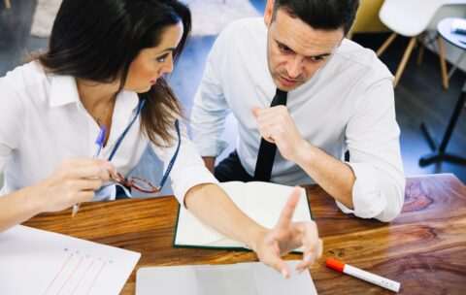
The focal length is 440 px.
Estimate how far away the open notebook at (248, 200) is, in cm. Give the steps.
Edge pixels: (176, 214), (312, 219)
Physical span across the view ≈ 33.8 cm
Apparent span = sqrt((312 - 176)^2 + (219 - 214)^2) = 136 px
Distance = focal length * physical span / apparent span = 440 * 33.8 / 136 = 109.4 cm
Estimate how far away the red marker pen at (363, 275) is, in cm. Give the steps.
Edge pixels: (325, 261), (399, 288)
Physical span across the view ≈ 17.4 cm
Apparent span = sqrt((399 - 325)^2 + (288 - 261)^2) = 79 px
Distance = focal length * physical span / apparent span = 440 * 17.4 / 79 = 96.9 cm
